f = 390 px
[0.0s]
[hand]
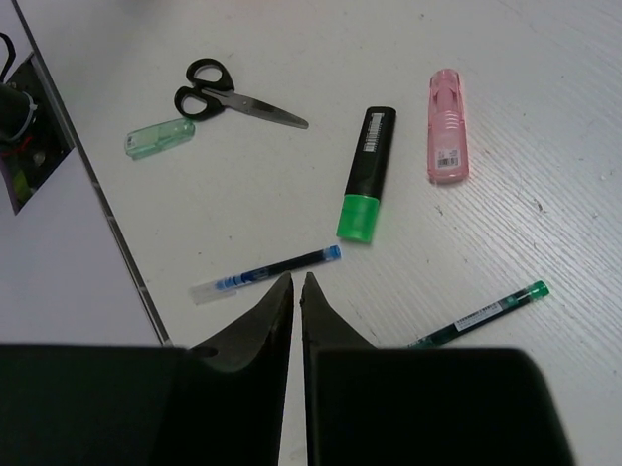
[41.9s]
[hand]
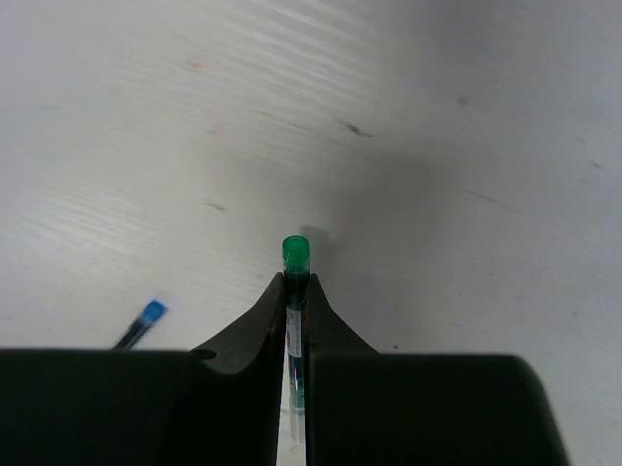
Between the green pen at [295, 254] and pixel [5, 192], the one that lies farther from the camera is pixel [5, 192].
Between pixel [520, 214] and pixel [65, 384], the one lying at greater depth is pixel [520, 214].
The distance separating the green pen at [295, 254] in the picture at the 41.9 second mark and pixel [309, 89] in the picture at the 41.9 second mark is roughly 5.3 cm.
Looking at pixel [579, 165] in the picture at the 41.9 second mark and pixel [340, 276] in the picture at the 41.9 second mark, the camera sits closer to pixel [579, 165] in the picture at the 41.9 second mark.
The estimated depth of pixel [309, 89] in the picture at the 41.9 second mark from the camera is 11.1 cm.
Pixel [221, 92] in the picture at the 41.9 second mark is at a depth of 11.8 cm.
